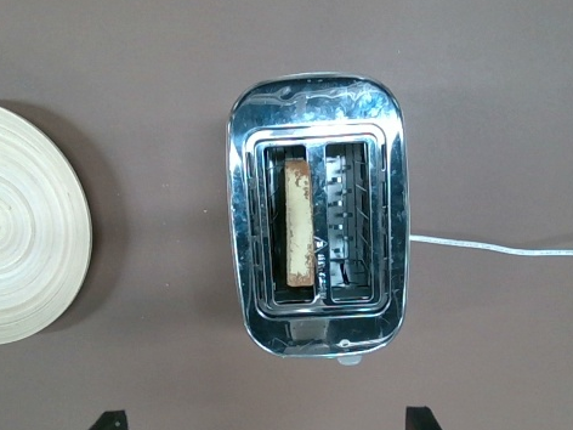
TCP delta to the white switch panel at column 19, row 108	No white switch panel in view
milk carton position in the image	Not in this picture
